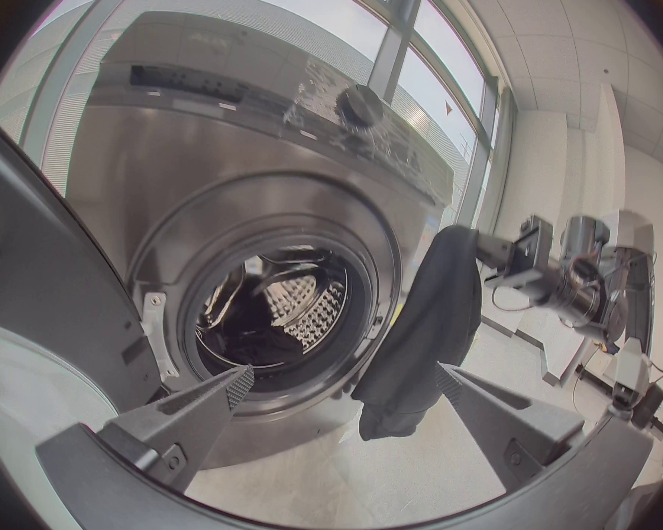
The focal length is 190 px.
Camera-to-point at 226,229 range in cm? Answer in a sentence.
The camera sees the point at 226,229 at a depth of 19.0 cm.

Which sits in front relative to the camera, the point at 263,426 or the point at 504,335? Answer in a sentence.
Between the point at 504,335 and the point at 263,426, the nearer to the camera turns out to be the point at 263,426.

Length of the straight line joining the point at 263,426 and the point at 197,276 in cm? Answer in a sentence.
The point at 197,276 lies at a distance from the point at 263,426 of about 36.2 cm.

